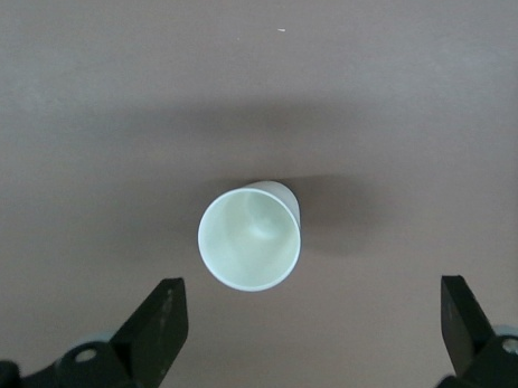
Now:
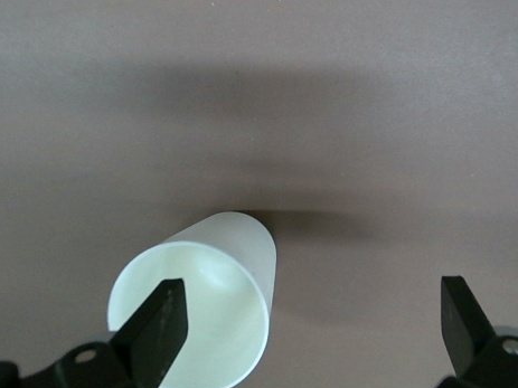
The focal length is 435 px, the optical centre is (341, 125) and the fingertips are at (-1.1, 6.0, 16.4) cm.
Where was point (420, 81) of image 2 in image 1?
[386, 76]
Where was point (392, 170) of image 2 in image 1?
[374, 141]
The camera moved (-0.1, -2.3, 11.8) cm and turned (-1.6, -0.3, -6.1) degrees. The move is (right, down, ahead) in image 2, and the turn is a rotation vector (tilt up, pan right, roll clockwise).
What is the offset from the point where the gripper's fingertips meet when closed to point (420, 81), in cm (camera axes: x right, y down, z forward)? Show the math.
Match in image 1: (386, 76)
Lens distortion: small
Corrected for the turn = (386, 76) rotated by (1.6, 0.3, 6.1) degrees = (394, 69)
Parallax in x = 394 - 420 = -26 px
Pixels from centre = 394 - 341 = 53 px
Depth = (focal length * move right - pixels from centre * move ahead) / parallax = (435 * (-0.1) - 53 * 11.8) / (-26) = (-43.5 - 625.4) / (-26) = -668.9 / (-26) = 25.7 cm
Right of the camera = (x - centre x) * depth / focal length = (420 - 341) * 25.7 / 435 = 4.7 cm
Down from the camera = (y - centre y) * depth / focal length = (81 - 125) * 25.7 / 435 = -2.6 cm
From the fingertips = (right, down, depth) - fingertips = (4.7, -2.6, 25.7) - (-1.1, 6.0, 16.4) = (5.8, -8.6, 9.3) cm
Between the fingers? no
